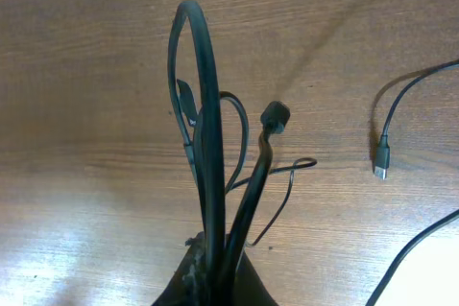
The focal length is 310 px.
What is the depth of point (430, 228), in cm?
33.7
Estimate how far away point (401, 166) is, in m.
0.341
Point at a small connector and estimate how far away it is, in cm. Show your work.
Location: (381, 158)
Opposite edges: (379, 176), (385, 136)
Size in pixels = √((385 - 379)² + (176 - 136)²) = 40 px
True size ≈ 4.6 cm
Distance from the camera = focal length × true size / size in pixels = 310 × 4.6 / 40 = 35.6 cm
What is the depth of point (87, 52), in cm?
44.5
